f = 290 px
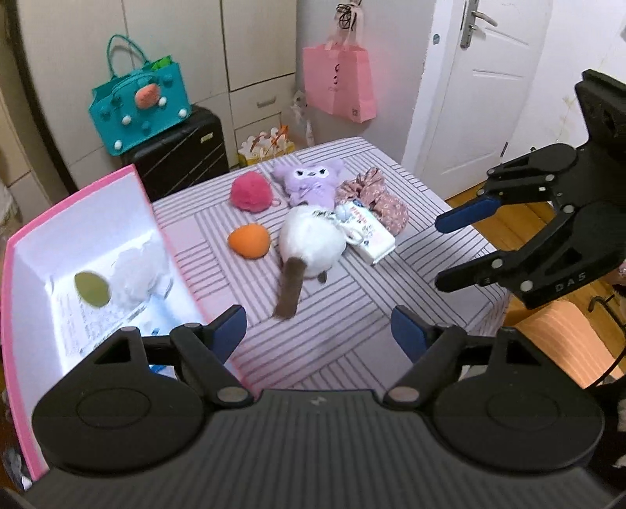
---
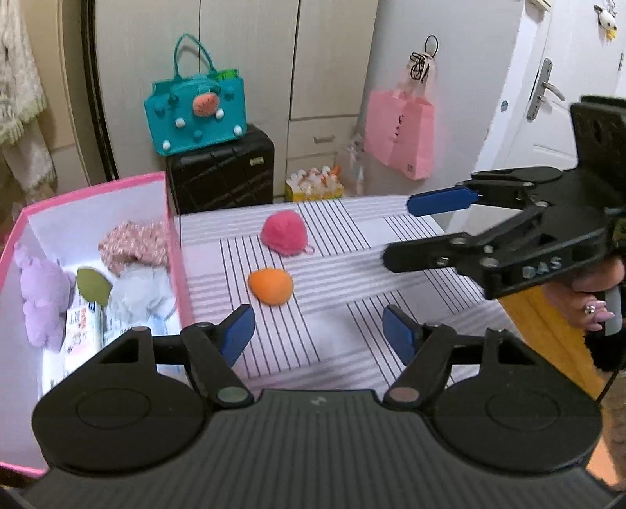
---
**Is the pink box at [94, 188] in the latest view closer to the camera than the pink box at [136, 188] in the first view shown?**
Yes

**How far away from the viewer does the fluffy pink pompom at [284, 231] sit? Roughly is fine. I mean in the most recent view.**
Around 354 mm

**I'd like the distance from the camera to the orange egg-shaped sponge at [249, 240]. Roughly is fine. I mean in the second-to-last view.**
Around 328 mm

